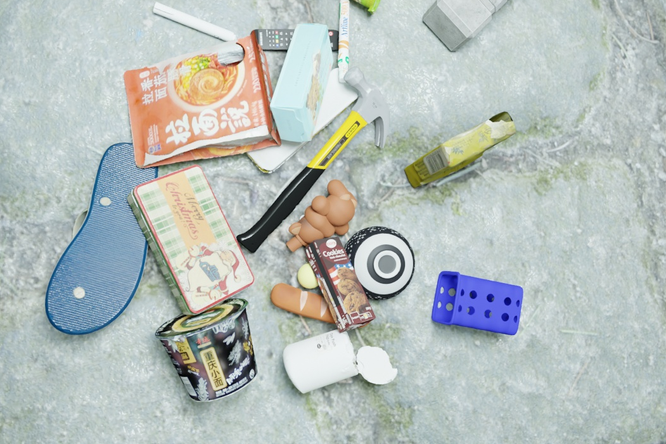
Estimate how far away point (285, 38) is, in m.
0.930
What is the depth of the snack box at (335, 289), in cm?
88.8
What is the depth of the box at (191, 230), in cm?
86.3
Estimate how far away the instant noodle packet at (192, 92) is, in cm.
88.2
